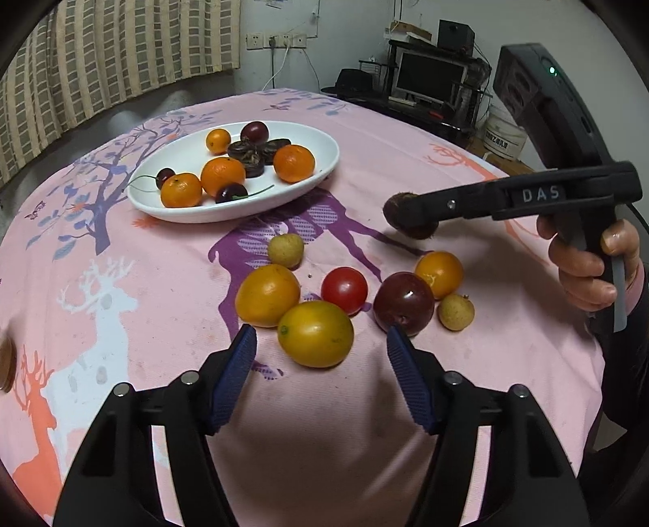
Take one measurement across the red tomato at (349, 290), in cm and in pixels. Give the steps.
Actual size ≈ 2.9 cm
Endpoints: (326, 275), (365, 301)
Apparent size = √((365 - 326)² + (301 - 275)²) = 47 px
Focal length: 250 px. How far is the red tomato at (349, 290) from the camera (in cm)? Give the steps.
Depth = focal length · actual size / apparent size = 250 · 2.9 / 47 = 15.4 cm
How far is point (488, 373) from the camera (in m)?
0.13
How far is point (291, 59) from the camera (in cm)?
94.6
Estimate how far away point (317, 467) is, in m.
0.10
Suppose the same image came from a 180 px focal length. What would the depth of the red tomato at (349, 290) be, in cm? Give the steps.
Depth = focal length · actual size / apparent size = 180 · 2.9 / 47 = 11.1 cm
